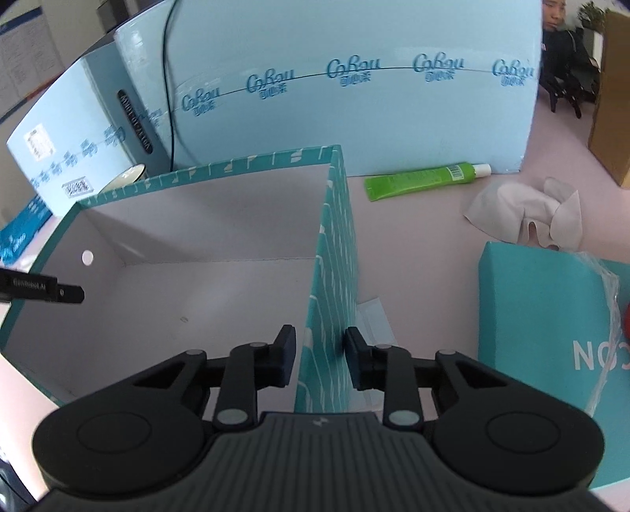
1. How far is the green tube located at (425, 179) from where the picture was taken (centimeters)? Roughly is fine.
approx. 30 cm
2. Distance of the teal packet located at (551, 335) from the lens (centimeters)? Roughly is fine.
approx. 15 cm
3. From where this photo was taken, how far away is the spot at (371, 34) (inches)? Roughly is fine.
approx. 8 in
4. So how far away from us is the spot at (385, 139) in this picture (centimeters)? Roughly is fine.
approx. 30 cm
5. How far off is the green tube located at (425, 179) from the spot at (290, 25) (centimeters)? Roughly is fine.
approx. 22 cm
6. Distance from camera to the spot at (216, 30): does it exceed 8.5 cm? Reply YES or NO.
YES
